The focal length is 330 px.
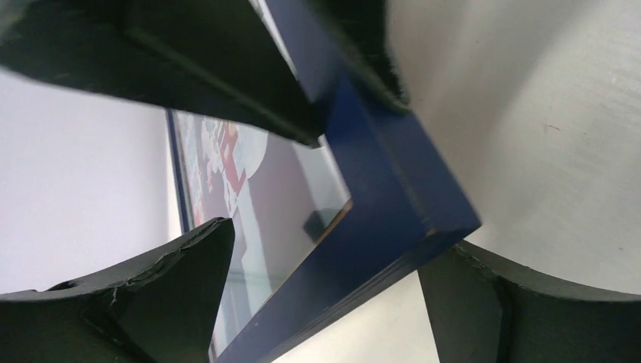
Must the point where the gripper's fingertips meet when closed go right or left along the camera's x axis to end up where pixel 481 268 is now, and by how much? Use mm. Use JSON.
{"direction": "right", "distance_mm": 44}

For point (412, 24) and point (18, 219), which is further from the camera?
point (18, 219)

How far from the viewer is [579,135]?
0.439ft

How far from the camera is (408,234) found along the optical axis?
0.239 ft

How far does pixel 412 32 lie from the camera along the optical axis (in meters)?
0.189

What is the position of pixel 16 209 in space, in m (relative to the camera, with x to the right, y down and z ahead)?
(-0.596, 0.045, 0.626)

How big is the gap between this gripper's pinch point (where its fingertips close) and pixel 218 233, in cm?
4.4

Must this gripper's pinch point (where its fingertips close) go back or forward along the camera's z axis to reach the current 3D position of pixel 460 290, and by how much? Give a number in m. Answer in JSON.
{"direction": "back", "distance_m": 0.057}

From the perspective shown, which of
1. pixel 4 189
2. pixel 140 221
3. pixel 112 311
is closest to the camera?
pixel 112 311

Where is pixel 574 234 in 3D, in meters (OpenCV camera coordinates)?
(0.117, 0.022, 0.143)

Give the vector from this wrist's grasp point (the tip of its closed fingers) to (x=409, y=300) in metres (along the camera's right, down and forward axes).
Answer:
(0.068, 0.066, 0.085)

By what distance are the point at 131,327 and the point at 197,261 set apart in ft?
0.120

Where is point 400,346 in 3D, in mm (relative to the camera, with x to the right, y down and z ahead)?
(65, 128, 253)

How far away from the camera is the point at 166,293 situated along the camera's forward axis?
8.7 centimetres

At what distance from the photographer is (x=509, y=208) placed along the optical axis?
16.5 centimetres

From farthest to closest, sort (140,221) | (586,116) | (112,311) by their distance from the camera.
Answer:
(140,221) → (586,116) → (112,311)

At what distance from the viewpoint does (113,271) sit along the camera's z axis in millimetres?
84

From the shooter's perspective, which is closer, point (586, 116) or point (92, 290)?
point (92, 290)

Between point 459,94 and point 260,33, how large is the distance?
5.21 inches

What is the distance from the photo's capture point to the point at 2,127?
0.538 metres

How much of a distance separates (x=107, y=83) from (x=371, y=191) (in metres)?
0.063

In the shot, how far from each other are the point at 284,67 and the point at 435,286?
0.090 meters

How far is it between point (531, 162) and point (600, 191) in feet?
0.096

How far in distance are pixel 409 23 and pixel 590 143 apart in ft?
0.381

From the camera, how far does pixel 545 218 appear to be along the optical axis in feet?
0.497

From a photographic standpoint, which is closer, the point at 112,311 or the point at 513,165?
the point at 112,311

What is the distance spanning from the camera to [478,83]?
16.4 centimetres
